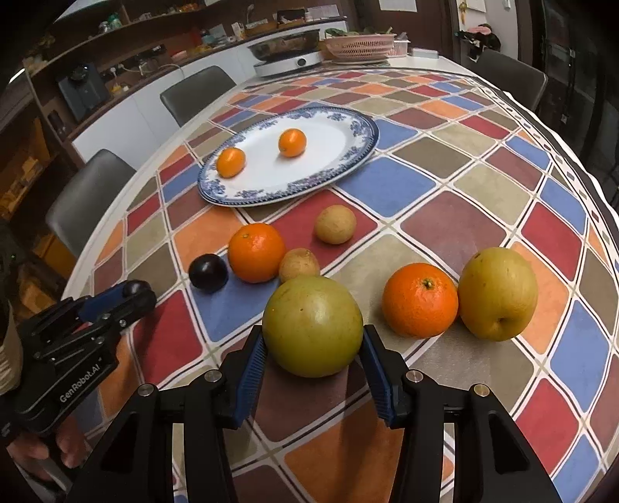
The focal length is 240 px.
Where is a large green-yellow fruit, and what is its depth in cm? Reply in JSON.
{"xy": [312, 322], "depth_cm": 9.4}
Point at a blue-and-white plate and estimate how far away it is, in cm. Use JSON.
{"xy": [342, 137], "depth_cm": 24.5}
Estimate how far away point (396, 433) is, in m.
0.094
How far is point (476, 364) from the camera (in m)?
0.102
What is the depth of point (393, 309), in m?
0.109
